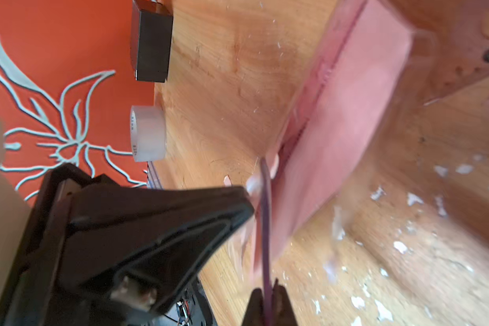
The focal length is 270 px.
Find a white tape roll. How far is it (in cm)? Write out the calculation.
Pixel: (147, 117)
Opposite edges: (148, 106), (148, 160)
Size in pixels = 160 − 106 = 54 px
True size ≈ 9.0 cm
Distance = focal length × true size / size in pixels = 270 × 9.0 / 54 = 45.0 cm
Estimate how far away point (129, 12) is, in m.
0.491
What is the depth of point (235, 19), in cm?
24.0
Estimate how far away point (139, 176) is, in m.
0.640
